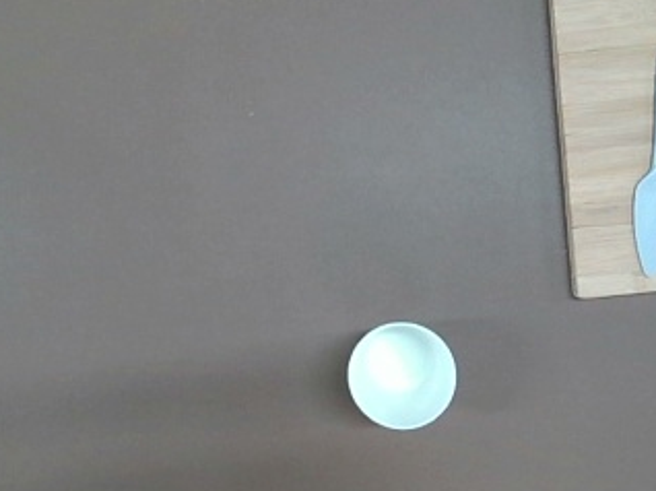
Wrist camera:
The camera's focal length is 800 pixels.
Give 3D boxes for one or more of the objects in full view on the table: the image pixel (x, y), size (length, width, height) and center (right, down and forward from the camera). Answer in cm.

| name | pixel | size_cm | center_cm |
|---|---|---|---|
| white cup | [401, 374] | [7.5, 7.2, 6.6] | [5.5, 9.4, 60.1] |

